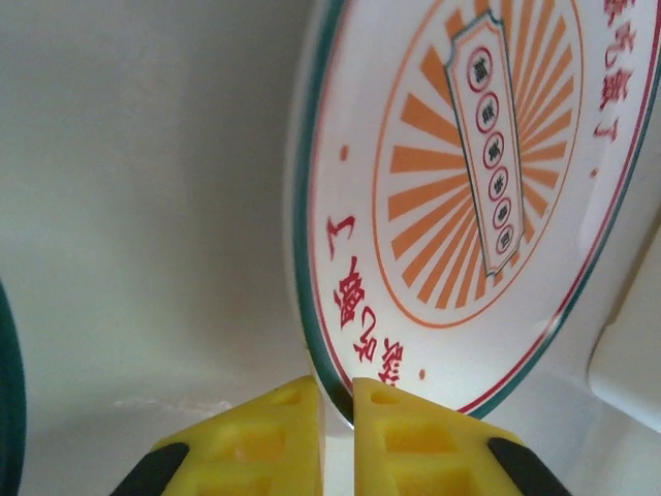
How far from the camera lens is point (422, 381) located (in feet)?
0.448

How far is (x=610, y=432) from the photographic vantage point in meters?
0.325

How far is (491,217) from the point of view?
138 millimetres

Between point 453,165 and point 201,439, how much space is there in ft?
0.313

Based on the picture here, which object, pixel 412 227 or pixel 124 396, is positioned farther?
pixel 412 227

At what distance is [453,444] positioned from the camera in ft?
0.212

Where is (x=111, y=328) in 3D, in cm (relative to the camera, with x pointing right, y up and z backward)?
(-4.4, -1.6, -8.1)

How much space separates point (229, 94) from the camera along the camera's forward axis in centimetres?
7.9

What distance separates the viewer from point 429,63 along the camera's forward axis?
0.100 meters

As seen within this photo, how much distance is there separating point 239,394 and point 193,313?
0.086ft

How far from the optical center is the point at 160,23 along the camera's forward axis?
70mm

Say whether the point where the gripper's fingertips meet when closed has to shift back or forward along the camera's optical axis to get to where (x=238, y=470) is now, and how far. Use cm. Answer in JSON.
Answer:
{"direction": "back", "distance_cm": 3.5}

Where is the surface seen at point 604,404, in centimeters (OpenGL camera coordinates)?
(20.2, -11.6, -29.7)

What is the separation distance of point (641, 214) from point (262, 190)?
0.817ft

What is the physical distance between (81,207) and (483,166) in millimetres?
110

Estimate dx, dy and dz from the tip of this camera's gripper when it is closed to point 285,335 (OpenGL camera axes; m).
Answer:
(-0.013, 0.013, -0.009)

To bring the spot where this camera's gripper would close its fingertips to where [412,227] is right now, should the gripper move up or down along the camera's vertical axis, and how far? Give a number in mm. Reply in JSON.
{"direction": "up", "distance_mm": 40}

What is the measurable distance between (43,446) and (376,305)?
0.080 metres

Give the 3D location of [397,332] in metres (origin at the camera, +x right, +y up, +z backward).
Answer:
(0.020, -0.026, -0.122)

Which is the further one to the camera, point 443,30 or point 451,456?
point 443,30

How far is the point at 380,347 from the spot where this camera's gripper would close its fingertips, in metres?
0.028

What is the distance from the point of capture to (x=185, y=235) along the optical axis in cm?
8.2

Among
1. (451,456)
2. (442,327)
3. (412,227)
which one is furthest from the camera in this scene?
(442,327)

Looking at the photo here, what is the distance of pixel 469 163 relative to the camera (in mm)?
123

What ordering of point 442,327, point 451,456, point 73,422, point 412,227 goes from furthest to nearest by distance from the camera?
point 442,327 → point 412,227 → point 73,422 → point 451,456

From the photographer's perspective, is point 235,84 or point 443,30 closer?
point 235,84

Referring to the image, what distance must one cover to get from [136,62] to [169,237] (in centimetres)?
3.2
